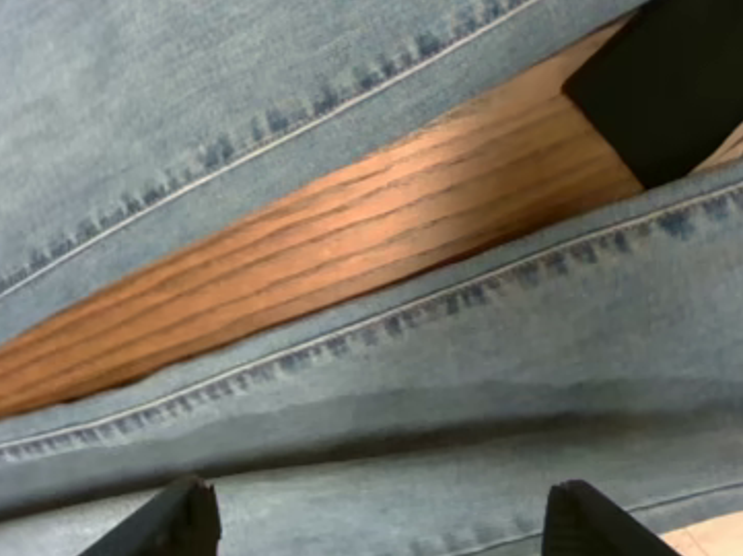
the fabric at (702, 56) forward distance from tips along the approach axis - 17.6 centimetres
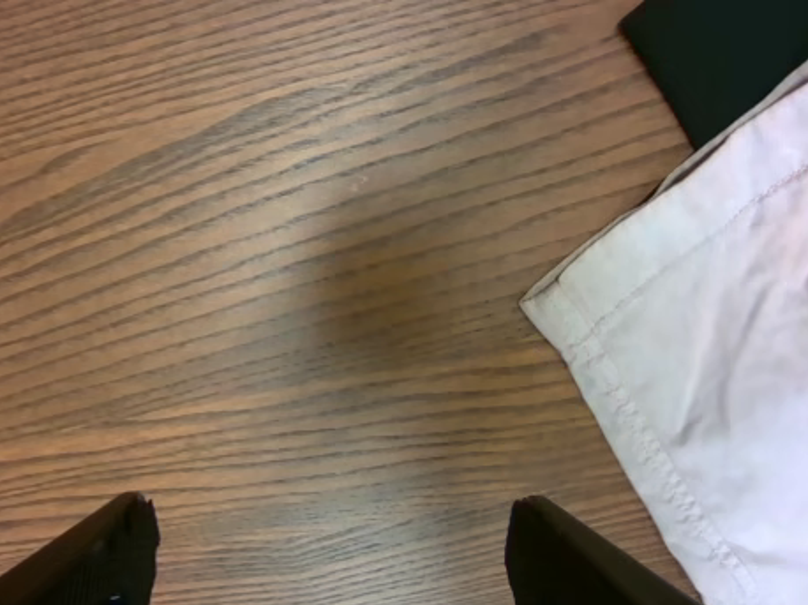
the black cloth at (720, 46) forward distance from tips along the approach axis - 16.2 centimetres
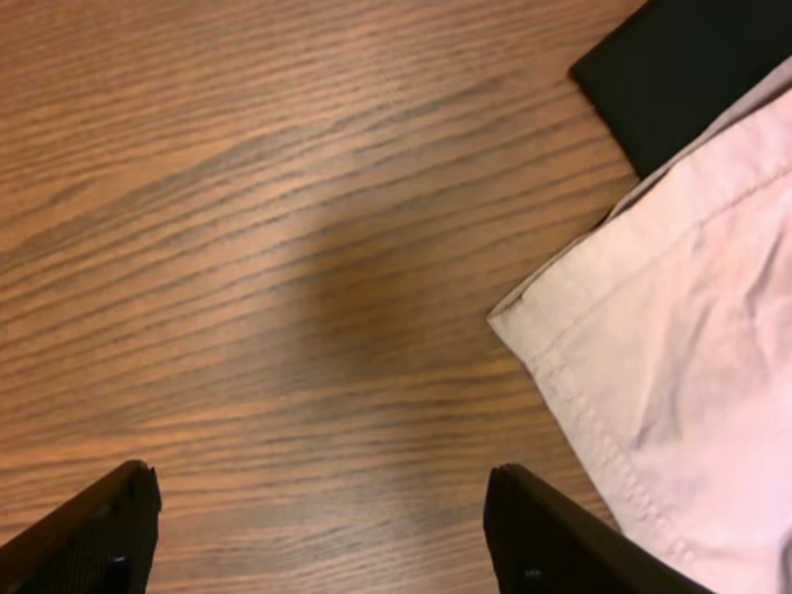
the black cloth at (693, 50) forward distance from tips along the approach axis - 16.8 centimetres
